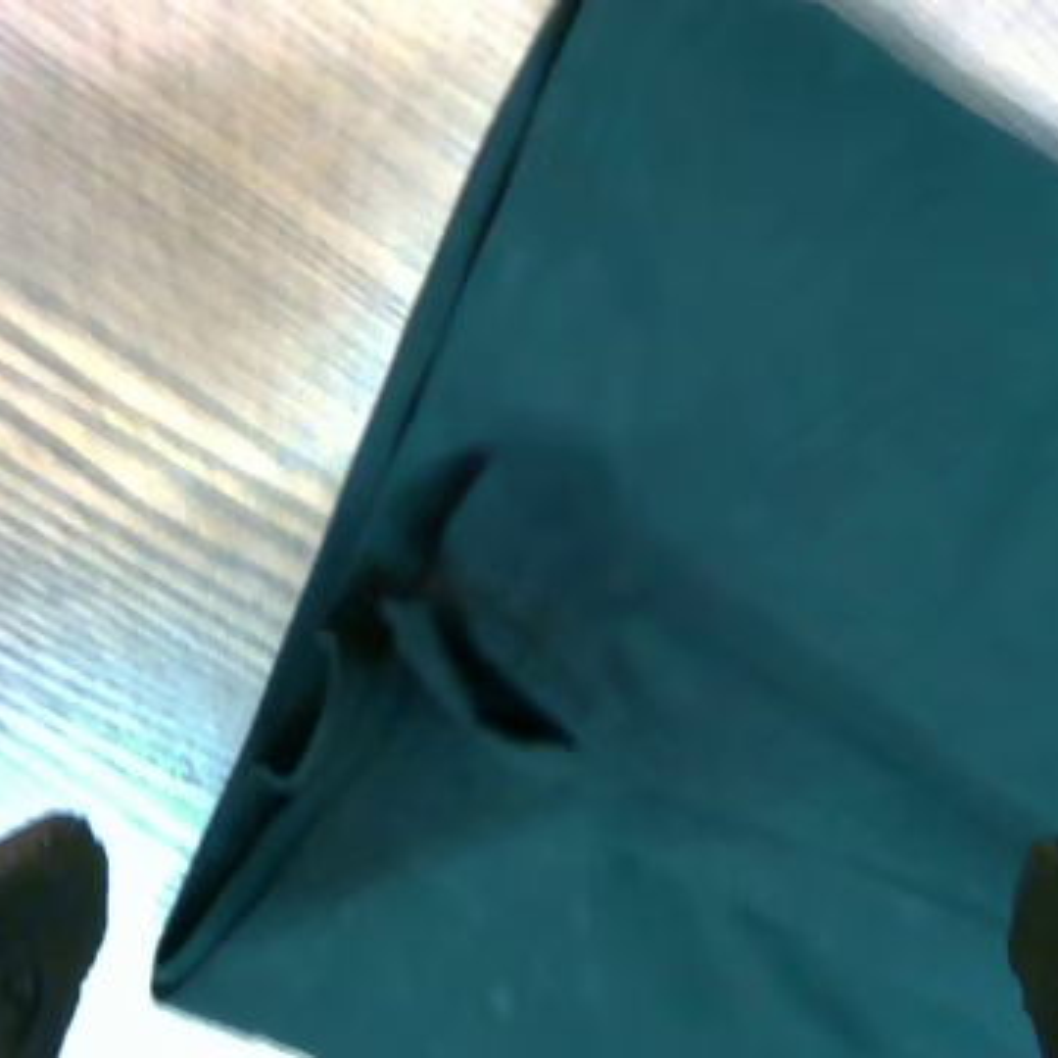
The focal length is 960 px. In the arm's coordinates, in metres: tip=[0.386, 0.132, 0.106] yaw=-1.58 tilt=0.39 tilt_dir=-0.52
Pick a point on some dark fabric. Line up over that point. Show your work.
Dark fabric: at (897, 542)
Going straight down, the gripper lands at: (457, 631)
Offset right in the image ≈ 0.100 m
Offset up in the image ≈ 0.018 m
Image right, in the arm's axes = (cos(yaw), sin(yaw)) = (cos(-1.58), sin(-1.58)) = (-0.009, -1.000)
Image up, in the arm's axes = (-sin(yaw), cos(yaw)) = (1.000, -0.009)
Move = offset right · image right + offset up · image up = 0.100 · (-0.009, -1.000) + 0.018 · (1.000, -0.009) = (0.017, -0.100) m
Goal = tip + move = (0.386, 0.132) + (0.017, -0.100) = (0.403, 0.032) m
Length of the move = √(0.017² + (-0.100)²) = 0.101 m
Lined up before moving (within 0.02 m)? 0.101 ≥ 0.02, so no
